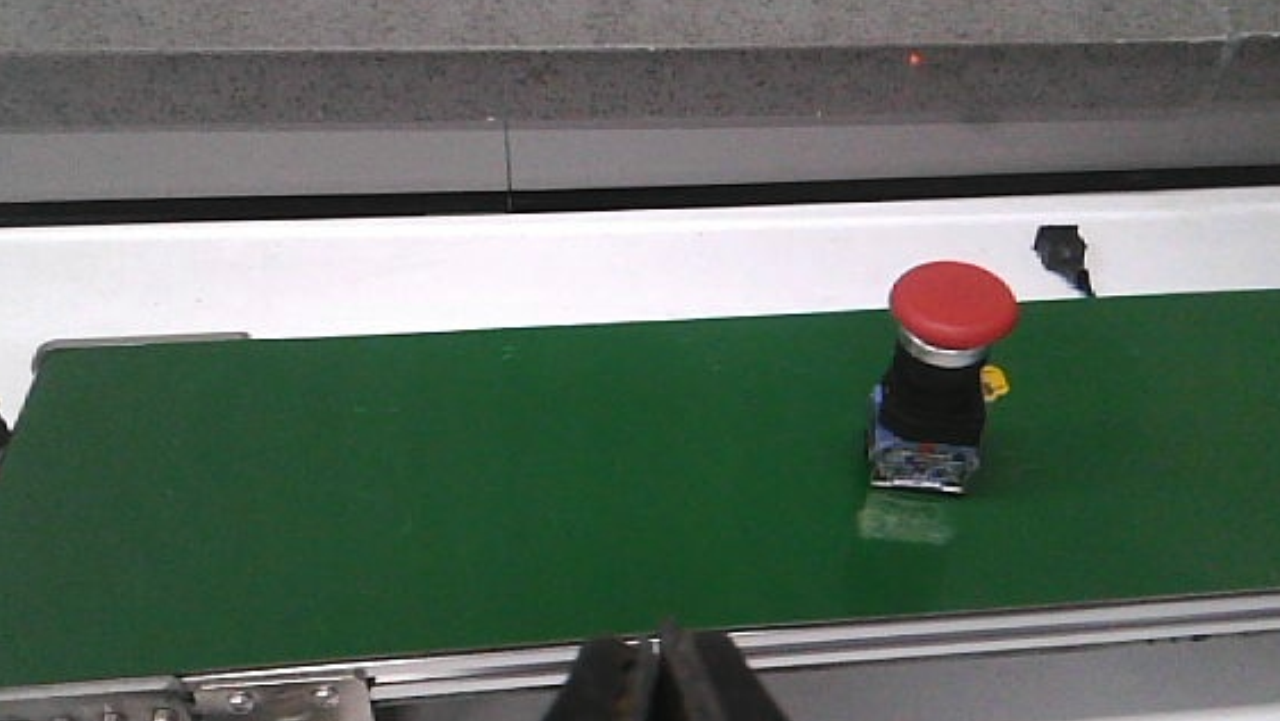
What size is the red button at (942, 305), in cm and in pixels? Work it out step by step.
True size ≈ 3.7 cm
Edges: (892, 305), (1017, 305)
Size in pixels = 1017 - 892 = 125 px
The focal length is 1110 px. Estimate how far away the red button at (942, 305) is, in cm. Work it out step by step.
Depth = focal length · true size / size in pixels = 1110 · 3.7 / 125 = 32.9 cm
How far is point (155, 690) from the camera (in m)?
0.32
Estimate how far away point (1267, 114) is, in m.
0.61
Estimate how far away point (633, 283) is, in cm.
56.9
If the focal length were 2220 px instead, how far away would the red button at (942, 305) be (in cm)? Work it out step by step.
Depth = focal length · true size / size in pixels = 2220 · 3.7 / 125 = 65.7 cm
